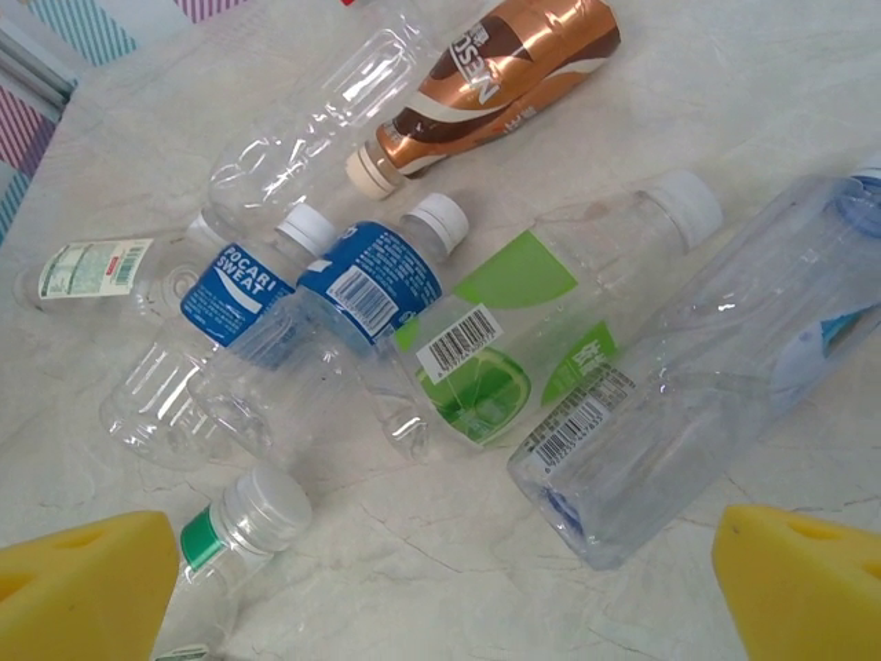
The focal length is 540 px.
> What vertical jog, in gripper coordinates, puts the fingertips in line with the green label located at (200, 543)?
down 0.119 m
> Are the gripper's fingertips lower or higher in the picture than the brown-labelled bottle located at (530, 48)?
lower
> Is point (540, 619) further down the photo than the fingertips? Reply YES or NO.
YES
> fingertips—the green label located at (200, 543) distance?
0.192 m
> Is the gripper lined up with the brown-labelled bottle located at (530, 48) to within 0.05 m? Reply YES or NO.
NO
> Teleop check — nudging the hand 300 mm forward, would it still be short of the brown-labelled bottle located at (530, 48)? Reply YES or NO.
NO
